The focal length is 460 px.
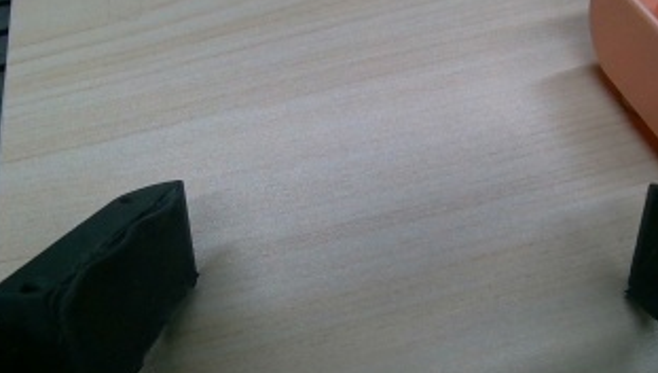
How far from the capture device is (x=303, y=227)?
4.09 inches

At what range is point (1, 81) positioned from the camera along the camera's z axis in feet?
3.053

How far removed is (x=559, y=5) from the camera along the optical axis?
125 mm

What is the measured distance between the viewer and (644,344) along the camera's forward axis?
0.086m

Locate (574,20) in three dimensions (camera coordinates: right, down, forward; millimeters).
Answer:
(69, -47, 123)

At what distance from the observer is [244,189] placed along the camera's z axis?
0.358 feet

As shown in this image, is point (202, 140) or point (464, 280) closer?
point (464, 280)

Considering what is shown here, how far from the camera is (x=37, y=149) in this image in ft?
0.391

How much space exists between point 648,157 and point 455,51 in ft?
0.179

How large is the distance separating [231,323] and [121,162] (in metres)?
0.049

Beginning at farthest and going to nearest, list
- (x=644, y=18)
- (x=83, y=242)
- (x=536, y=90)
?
(x=536, y=90), (x=644, y=18), (x=83, y=242)

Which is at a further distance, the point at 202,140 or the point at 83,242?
the point at 202,140

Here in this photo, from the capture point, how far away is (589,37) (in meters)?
0.120

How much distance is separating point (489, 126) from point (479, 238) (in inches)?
1.17

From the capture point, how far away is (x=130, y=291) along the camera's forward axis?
71mm

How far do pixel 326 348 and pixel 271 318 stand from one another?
0.013 metres

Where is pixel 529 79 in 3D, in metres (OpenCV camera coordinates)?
(0.053, -0.028, 0.116)

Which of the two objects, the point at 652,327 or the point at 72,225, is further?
the point at 72,225

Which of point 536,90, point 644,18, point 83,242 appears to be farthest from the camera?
point 536,90

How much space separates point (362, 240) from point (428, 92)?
0.043 metres

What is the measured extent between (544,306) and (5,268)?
0.116m

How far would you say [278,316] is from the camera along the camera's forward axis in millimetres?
96

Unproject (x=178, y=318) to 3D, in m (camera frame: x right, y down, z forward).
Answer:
(-0.031, 0.027, 0.098)
